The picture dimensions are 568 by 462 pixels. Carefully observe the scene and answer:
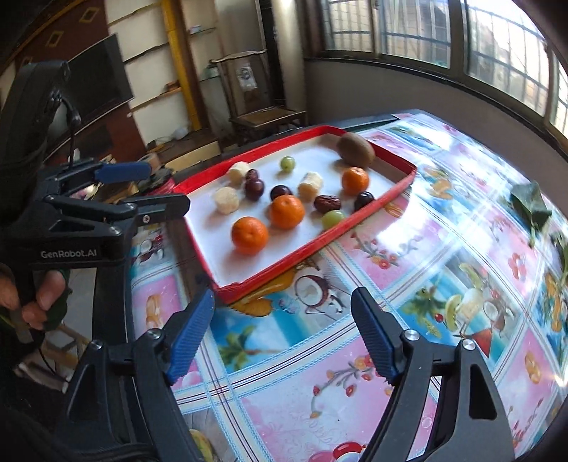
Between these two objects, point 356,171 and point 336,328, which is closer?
point 336,328

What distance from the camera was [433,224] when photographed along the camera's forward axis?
0.717 ft

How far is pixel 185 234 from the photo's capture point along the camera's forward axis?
0.258 m

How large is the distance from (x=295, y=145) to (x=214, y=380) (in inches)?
14.01

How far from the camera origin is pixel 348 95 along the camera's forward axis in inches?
55.39

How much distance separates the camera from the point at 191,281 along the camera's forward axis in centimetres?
20.8

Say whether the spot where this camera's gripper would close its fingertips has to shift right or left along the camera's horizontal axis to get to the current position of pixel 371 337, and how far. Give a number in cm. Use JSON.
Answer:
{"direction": "right", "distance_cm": 3.8}

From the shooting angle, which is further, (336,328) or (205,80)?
(205,80)

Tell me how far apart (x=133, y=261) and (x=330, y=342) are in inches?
9.77

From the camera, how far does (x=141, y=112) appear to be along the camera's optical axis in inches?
55.51

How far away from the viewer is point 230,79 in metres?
1.304

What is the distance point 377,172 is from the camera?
0.294m

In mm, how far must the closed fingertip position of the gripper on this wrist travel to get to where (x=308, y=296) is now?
63

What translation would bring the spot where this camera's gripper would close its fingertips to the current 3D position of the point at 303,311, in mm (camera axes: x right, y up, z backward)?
(18, -29, -47)

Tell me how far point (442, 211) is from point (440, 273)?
0.102 metres

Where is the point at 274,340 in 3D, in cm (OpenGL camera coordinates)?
(-0.5, -8.6, -16.1)

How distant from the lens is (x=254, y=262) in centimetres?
21.3

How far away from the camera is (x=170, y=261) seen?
228mm

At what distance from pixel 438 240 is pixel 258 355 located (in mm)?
222

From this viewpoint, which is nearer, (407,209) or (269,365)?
(269,365)

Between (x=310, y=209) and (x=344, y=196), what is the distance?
5.0 centimetres

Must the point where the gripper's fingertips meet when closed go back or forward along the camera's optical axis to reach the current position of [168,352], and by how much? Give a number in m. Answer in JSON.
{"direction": "back", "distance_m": 0.065}

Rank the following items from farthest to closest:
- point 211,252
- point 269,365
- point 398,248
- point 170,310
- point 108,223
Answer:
point 211,252
point 398,248
point 170,310
point 269,365
point 108,223

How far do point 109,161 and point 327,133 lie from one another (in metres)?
2.019

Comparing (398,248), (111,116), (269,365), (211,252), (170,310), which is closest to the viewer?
(269,365)

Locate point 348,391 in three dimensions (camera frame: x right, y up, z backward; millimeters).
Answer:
(49, -116, -125)

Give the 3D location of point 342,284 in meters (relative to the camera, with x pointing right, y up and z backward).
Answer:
(0.055, -0.045, -0.189)
